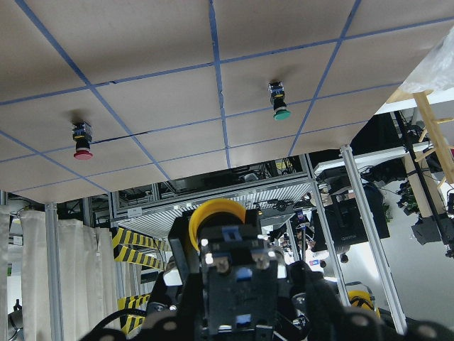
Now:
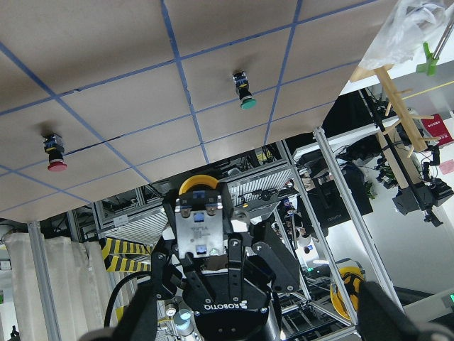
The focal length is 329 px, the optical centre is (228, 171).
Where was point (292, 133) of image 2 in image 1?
[319, 148]
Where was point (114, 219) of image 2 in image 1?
[128, 210]
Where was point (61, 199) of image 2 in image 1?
[81, 186]
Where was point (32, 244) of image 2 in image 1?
[47, 225]
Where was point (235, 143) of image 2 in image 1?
[260, 151]
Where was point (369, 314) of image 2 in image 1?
on the gripper
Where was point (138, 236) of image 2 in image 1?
[149, 229]
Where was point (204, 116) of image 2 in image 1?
[234, 121]
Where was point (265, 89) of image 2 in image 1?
[300, 101]
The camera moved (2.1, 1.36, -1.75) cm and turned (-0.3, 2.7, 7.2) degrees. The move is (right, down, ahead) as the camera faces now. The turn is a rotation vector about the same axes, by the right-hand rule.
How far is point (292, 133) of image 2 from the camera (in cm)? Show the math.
Match in image 1: (319, 148)
Lens distortion: small
Corrected for the turn = (319, 148) rotated by (0.3, -2.7, -7.2) degrees = (299, 136)
Shift in x = 299 - 292 = 7 px, too small to triangulate
Depth ≈ 131.8 cm
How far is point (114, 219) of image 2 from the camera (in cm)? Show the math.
Match in image 1: (128, 210)
Lens distortion: small
Corrected for the turn = (128, 210) rotated by (0.3, -2.7, -7.2) degrees = (117, 222)
Shift in x = 117 - 114 = 3 px, too small to triangulate
Depth ≈ 188.7 cm
